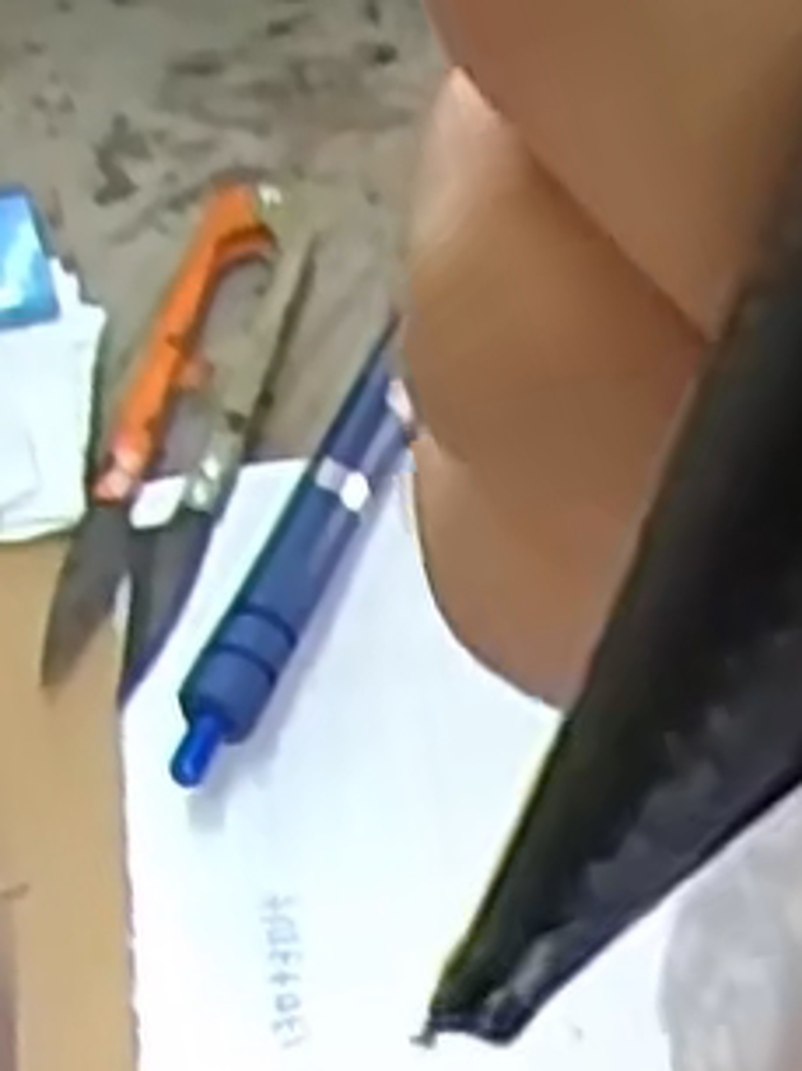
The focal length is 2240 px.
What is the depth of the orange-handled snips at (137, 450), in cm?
36.0
